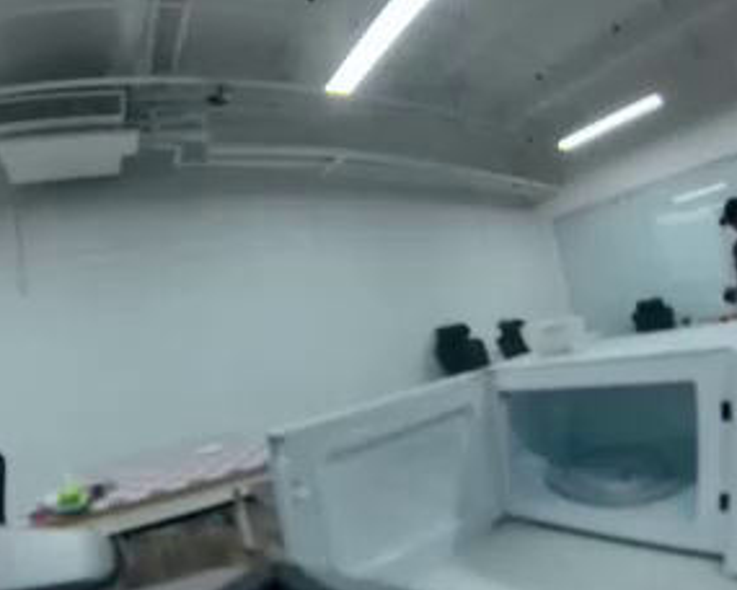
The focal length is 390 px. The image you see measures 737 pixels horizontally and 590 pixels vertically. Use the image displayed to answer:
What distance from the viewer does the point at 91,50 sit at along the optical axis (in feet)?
7.233

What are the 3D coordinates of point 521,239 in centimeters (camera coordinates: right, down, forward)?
(208.8, -78.8, 549.5)

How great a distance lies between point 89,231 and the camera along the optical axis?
2663mm

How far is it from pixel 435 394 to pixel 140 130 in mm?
3017

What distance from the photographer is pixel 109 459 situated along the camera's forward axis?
2261 millimetres

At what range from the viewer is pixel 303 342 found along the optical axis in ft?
11.108

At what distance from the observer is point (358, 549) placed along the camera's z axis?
40.7 centimetres

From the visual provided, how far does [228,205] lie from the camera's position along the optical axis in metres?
3.392

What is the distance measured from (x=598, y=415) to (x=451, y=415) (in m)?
0.354

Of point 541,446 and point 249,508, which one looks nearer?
point 541,446

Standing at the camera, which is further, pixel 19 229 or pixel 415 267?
pixel 415 267

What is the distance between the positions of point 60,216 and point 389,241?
122.54 inches

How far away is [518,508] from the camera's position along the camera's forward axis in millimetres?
562

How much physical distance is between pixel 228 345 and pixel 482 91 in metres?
4.186

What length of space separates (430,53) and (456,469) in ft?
14.022

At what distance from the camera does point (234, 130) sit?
10.647 feet

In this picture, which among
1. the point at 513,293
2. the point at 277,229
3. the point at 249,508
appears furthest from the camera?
the point at 513,293

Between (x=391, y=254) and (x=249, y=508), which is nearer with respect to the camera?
(x=249, y=508)

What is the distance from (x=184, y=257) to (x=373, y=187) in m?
2.193

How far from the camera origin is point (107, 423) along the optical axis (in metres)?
2.331

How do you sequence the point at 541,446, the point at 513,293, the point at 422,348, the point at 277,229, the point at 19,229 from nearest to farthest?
the point at 541,446
the point at 19,229
the point at 277,229
the point at 422,348
the point at 513,293

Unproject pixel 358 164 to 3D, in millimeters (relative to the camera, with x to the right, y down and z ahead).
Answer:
(-76, -1274, 3876)

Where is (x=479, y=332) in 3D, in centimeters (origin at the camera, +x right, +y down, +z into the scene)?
(127.9, 40.5, 455.2)
